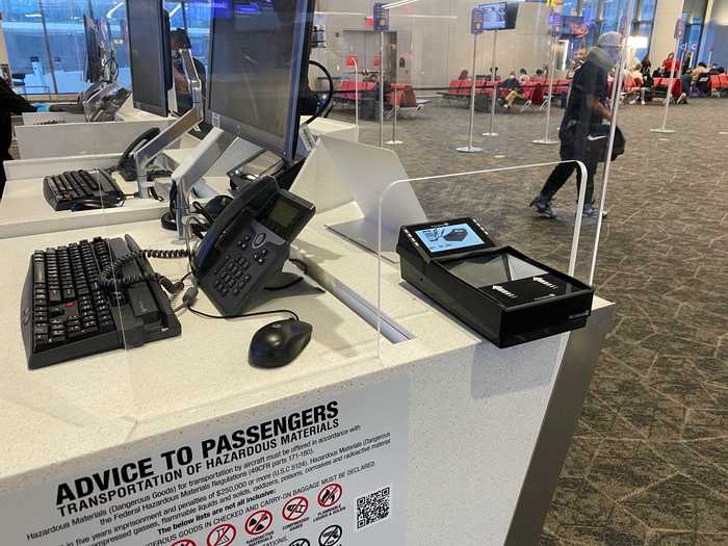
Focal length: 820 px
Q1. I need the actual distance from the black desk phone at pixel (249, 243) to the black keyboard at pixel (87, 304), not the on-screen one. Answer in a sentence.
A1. distance from the black desk phone at pixel (249, 243) to the black keyboard at pixel (87, 304) is roughly 248 millimeters

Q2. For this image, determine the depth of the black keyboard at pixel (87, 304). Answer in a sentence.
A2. From the lens, the black keyboard at pixel (87, 304) is about 1181 millimeters away.

